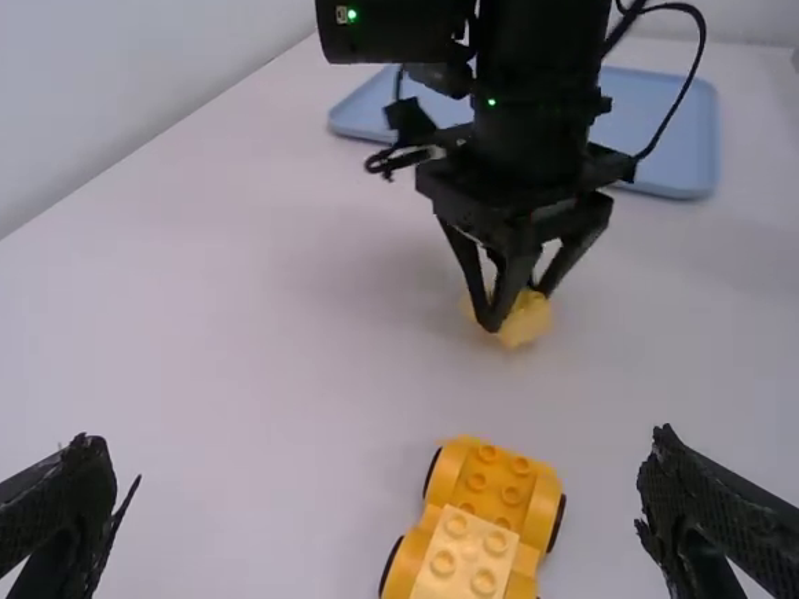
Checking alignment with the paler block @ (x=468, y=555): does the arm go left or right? Right.
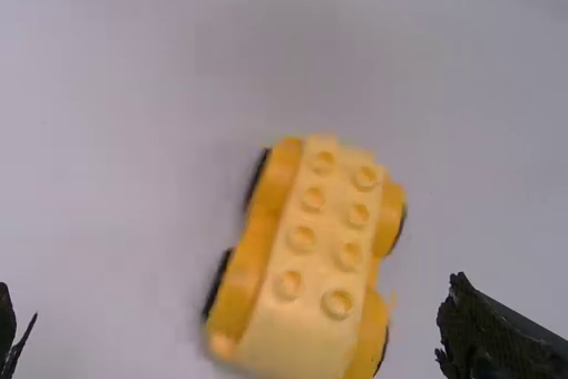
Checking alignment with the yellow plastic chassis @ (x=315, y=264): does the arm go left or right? Right.
